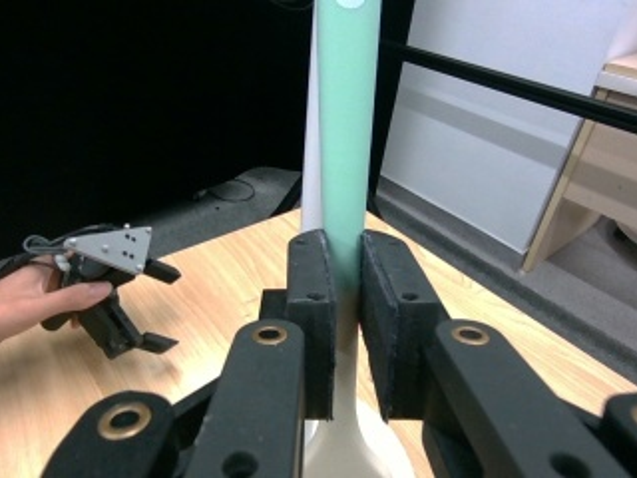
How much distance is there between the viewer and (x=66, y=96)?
50.34 inches

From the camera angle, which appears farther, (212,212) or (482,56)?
(212,212)

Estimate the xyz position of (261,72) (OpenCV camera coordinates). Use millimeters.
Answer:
(-224, -653, 1691)

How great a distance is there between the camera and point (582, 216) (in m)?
1.725

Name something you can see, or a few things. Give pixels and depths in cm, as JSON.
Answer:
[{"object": "green handle", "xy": [347, 128], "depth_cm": 8.6}]

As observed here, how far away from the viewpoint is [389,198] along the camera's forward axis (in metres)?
2.009

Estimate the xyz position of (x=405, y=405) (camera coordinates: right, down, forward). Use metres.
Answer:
(0.016, 0.031, 0.081)

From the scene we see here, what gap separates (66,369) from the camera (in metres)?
0.452

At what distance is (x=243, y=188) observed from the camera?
1.946 meters

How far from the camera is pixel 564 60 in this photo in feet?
4.175

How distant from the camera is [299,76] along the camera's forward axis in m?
1.822

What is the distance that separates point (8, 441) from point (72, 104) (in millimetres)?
1193

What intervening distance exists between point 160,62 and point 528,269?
58.84 inches

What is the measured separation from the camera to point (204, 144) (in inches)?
66.16

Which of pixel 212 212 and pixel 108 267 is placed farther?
pixel 212 212

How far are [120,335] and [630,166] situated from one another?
1.422m

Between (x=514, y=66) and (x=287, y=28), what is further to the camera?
(x=287, y=28)

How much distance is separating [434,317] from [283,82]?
72.52 inches
